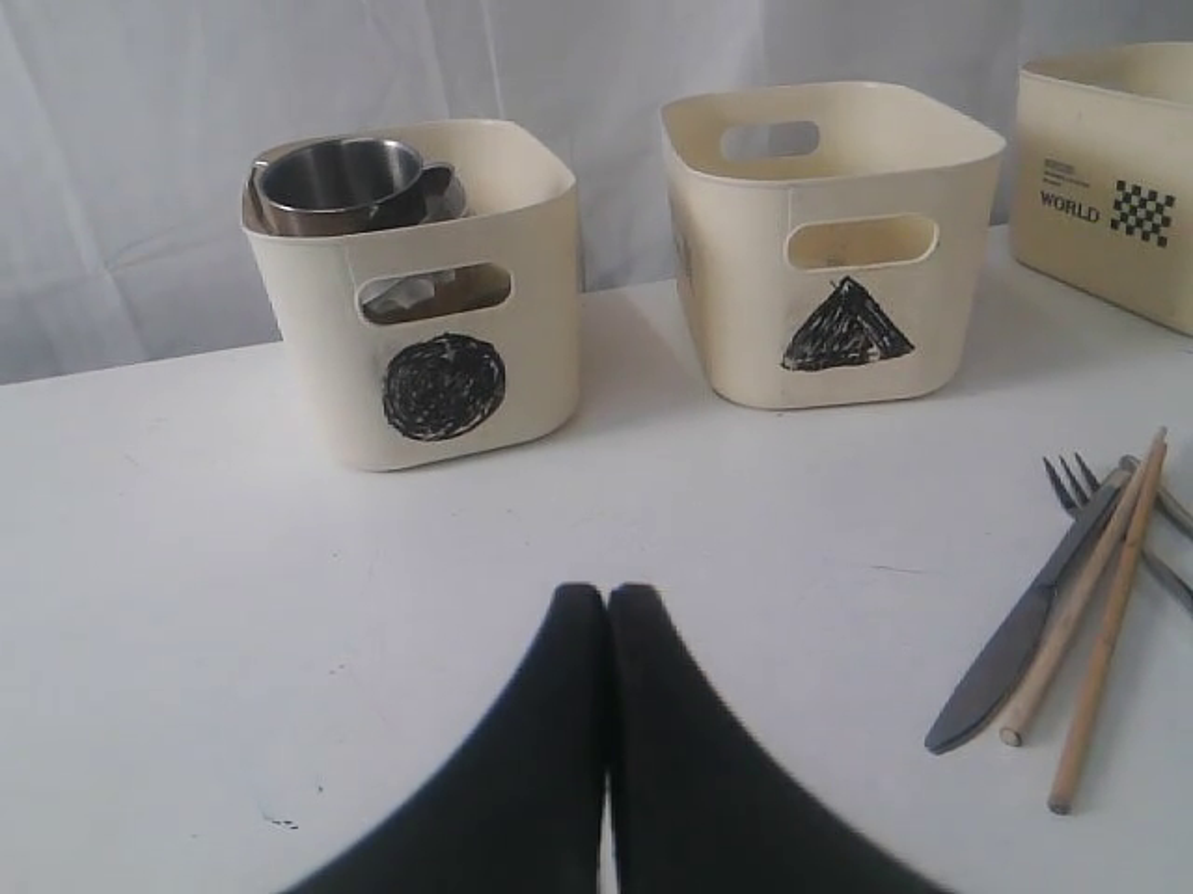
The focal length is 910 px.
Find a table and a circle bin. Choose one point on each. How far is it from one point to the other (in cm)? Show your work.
Table: at (280, 617), depth ≈ 42.1 cm
Circle bin: at (438, 319), depth ≈ 47.4 cm
Gap across the image ≈ 15.5 cm
Depth gap = 47.4 - 42.1 = 5.3 cm
Straight-line distance = sqrt(gap across the image^2 + depth gap^2) = sqrt(15.5^2 + 5.3^2) = 16.4 cm
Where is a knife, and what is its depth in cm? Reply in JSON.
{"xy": [1016, 649], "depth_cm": 36.7}
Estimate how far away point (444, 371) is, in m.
0.49
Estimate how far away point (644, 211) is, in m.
0.79
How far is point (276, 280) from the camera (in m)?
0.46
